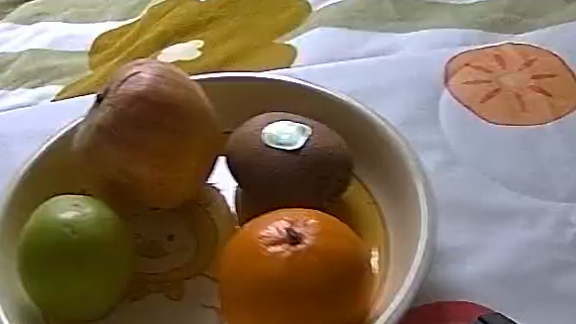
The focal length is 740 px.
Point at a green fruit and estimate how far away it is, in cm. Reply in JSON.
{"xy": [73, 258], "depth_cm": 29.1}
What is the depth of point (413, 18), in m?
0.781
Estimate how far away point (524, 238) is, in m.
0.325
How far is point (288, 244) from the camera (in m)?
0.270
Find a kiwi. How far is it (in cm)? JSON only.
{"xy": [289, 159], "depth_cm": 32.4}
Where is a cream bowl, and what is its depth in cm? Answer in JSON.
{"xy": [408, 203], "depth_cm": 31.5}
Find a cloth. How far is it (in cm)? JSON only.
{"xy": [572, 223], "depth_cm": 32.6}
